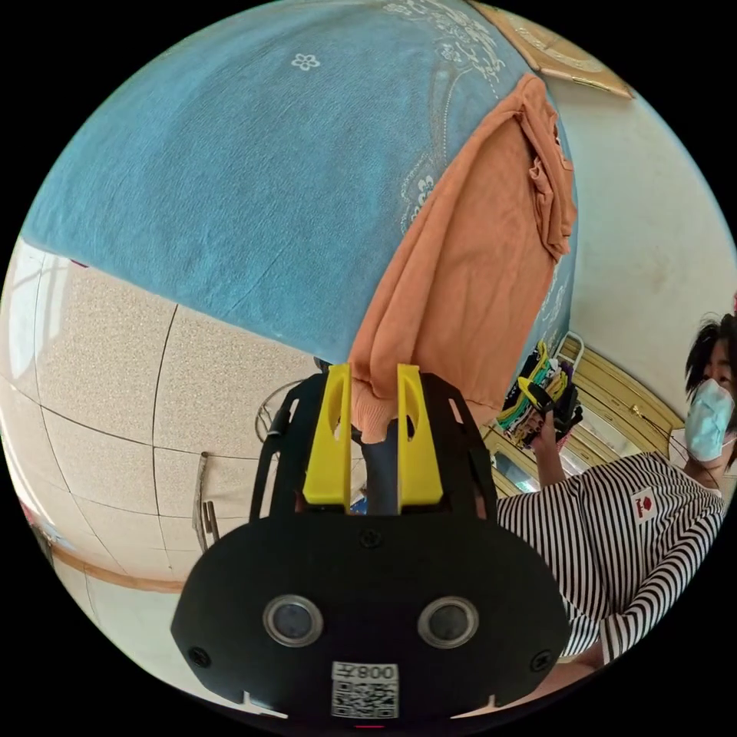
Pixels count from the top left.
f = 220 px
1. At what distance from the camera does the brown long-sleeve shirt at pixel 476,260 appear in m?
0.277 metres
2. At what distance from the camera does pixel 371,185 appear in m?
0.154 metres
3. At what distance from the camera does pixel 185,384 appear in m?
0.685 metres
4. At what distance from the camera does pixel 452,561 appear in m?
0.041 metres
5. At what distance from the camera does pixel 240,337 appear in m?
0.742 metres
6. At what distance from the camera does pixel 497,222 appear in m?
0.269 metres
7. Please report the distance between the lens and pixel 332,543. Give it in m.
0.046 metres
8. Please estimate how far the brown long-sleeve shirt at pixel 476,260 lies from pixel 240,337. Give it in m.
0.815 metres
